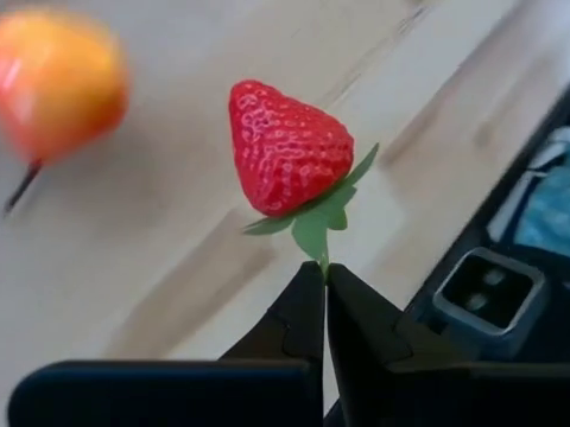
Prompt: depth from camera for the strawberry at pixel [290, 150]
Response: 93 mm

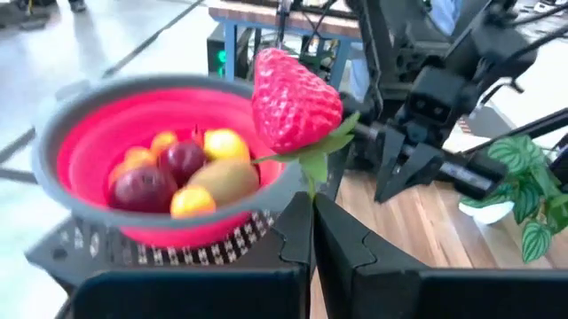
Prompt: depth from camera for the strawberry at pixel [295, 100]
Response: 95 mm

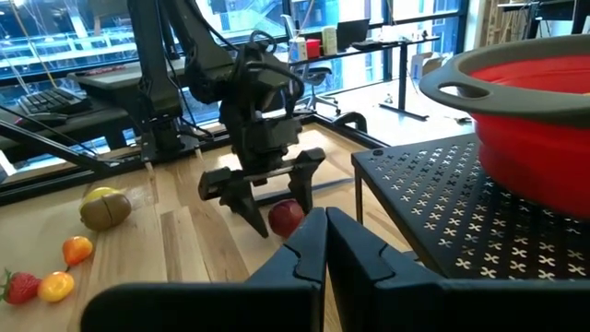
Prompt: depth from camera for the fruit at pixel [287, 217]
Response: 377 mm

